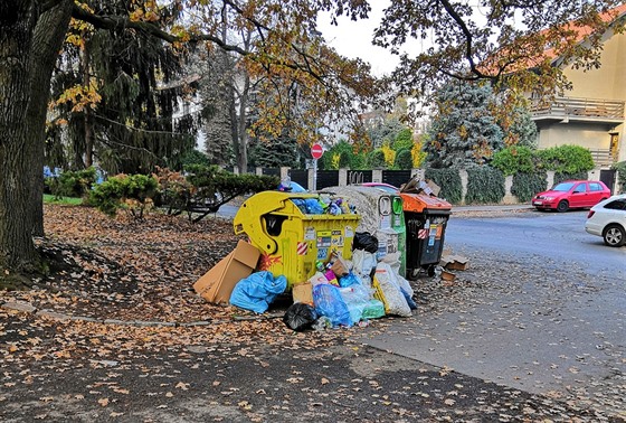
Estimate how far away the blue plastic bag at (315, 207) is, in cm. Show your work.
Edge pixels: (306, 207), (322, 207)
Physical size ≈ 22.6 cm
Apparent size = 322 - 306 = 16 px
Focal length ≈ 500 px
Depth = focal length · physical size / apparent size = 500 · 22.6 / 16 = 706.2 cm
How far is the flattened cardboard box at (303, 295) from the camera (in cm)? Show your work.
Edge pixels: (307, 282), (307, 304)
Physical size ≈ 26.8 cm
Apparent size = 304 - 282 = 22 px
Depth = focal length · physical size / apparent size = 500 · 26.8 / 22 = 609.1 cm
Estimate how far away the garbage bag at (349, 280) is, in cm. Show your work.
Edge pixels: (339, 285), (361, 281)
Physical size ≈ 28.6 cm
Apparent size = √((361 - 339)² + (285 - 281)²) = 22 px
Depth = focal length · physical size / apparent size = 500 · 28.6 / 22 = 650.0 cm
